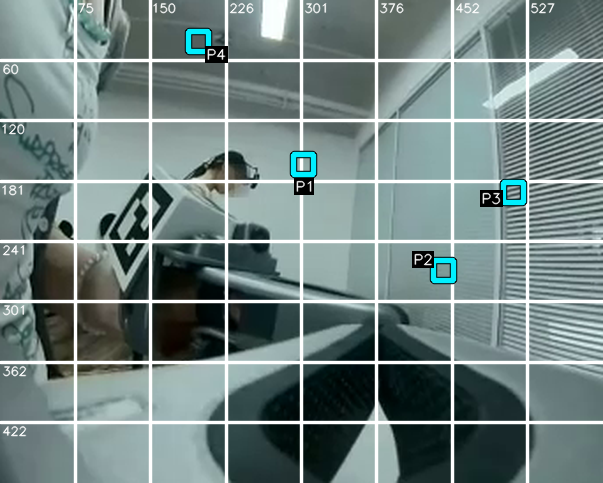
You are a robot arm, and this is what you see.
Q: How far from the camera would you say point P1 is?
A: approximately 3.28 meters
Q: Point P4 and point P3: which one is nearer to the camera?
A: point P3
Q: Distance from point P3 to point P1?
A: approximately 2.69 meters
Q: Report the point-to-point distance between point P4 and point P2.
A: approximately 3.57 meters
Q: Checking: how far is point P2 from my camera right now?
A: approximately 1.35 meters
